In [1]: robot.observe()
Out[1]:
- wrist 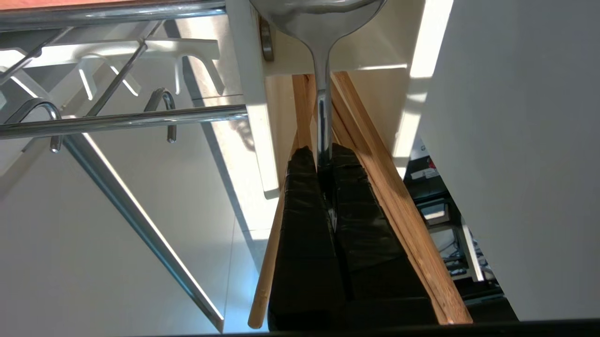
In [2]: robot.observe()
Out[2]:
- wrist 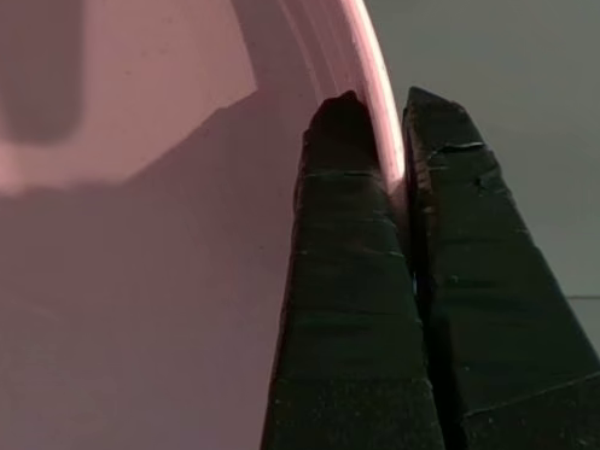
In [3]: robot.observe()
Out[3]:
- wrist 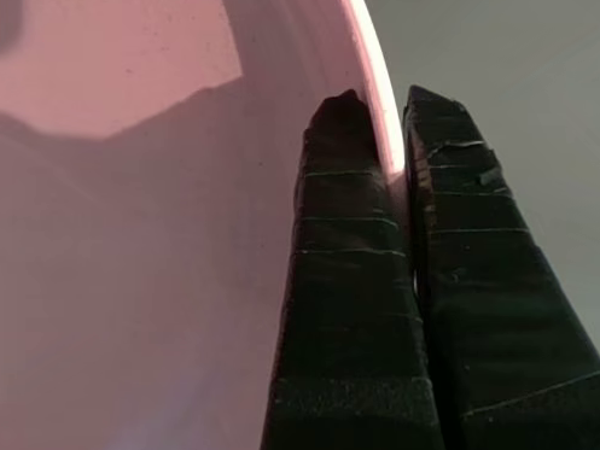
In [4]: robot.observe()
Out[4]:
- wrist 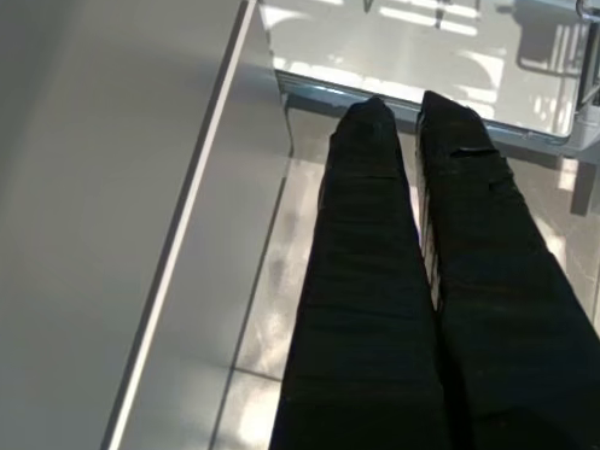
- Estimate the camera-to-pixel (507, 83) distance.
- 73.0 cm
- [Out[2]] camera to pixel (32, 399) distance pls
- 17.3 cm
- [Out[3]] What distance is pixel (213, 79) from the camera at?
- 15.2 cm
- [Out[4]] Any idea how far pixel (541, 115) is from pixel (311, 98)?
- 24.2 cm
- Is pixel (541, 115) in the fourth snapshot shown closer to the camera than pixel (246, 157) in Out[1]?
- yes
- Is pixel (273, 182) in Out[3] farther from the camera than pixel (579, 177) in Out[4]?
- no
